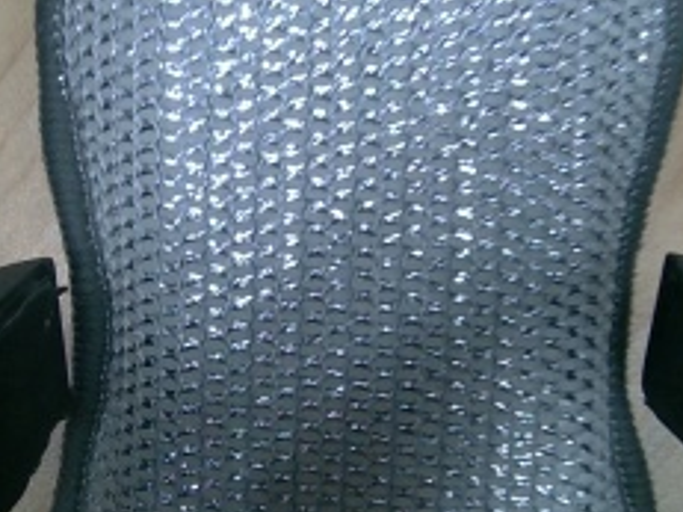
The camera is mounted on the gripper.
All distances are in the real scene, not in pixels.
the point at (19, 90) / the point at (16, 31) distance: 1 cm.
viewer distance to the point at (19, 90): 10 cm.
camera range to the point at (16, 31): 10 cm.
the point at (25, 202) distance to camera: 10 cm.
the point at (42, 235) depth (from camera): 10 cm.
